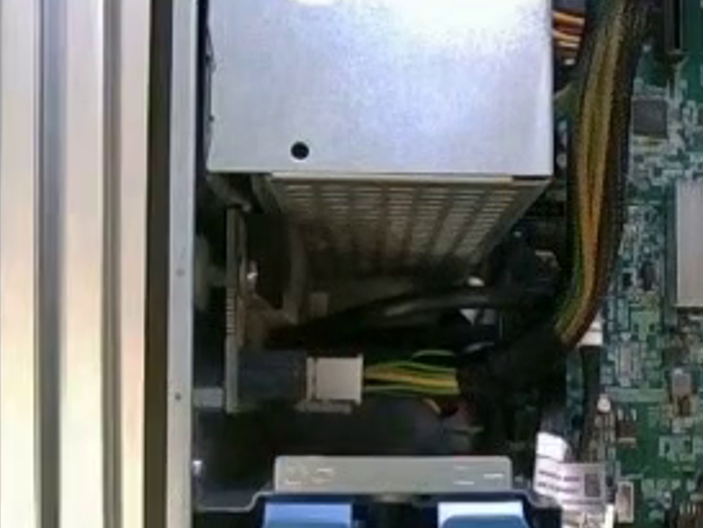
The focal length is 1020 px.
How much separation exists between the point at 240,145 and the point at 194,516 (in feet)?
0.213

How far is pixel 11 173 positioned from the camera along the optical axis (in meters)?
0.356

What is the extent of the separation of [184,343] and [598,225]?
0.392 ft

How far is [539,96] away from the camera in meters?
0.184

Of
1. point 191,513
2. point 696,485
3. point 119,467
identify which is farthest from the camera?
point 119,467

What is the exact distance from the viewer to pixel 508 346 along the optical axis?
0.256m

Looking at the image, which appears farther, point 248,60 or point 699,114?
point 699,114

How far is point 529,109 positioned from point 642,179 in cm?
15.7

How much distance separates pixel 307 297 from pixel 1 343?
0.410 feet

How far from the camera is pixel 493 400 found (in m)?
0.259

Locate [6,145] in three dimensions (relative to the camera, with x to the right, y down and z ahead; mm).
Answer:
(-115, -39, 357)

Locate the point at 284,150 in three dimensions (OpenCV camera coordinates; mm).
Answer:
(-11, -20, 183)

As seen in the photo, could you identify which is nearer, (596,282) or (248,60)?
(248,60)

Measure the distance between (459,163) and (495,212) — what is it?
0.037 m

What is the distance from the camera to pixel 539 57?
0.185 m

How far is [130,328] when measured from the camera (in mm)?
349

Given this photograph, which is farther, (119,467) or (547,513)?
(119,467)

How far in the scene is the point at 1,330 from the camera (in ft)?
1.147

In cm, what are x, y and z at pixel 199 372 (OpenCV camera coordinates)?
(-2.8, 2.1, 19.4)

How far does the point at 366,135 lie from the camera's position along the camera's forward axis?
18.3cm

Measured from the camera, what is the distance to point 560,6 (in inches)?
12.85

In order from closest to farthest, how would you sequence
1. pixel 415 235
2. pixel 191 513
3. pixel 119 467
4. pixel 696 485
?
pixel 191 513 < pixel 415 235 < pixel 696 485 < pixel 119 467

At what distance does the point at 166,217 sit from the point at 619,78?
0.414ft
